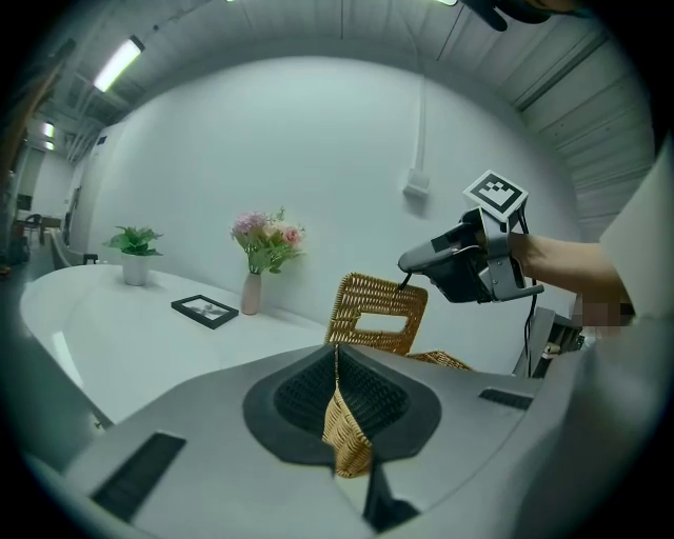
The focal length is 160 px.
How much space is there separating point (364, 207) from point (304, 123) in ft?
1.59

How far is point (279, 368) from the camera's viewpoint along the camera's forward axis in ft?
0.23

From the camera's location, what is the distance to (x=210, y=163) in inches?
22.18

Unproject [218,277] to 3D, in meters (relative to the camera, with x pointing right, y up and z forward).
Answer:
(-0.488, -0.037, 0.575)

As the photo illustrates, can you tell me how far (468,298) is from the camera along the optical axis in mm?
188

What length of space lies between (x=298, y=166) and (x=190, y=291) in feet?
2.03

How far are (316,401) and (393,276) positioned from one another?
543 mm

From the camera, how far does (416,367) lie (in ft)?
0.23

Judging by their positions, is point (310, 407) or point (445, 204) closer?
point (310, 407)

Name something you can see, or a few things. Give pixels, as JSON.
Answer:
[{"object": "lid", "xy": [376, 314]}]

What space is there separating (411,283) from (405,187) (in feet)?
1.20

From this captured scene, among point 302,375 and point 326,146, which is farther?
point 326,146

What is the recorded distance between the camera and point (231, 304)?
47.7 cm

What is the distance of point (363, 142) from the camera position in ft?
1.83

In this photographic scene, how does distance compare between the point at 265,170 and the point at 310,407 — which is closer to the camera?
the point at 310,407

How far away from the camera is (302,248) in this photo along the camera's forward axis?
1.871ft

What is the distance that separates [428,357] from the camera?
295mm

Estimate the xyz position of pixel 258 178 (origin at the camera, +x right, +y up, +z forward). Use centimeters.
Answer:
(-31.7, 36.9, 56.4)
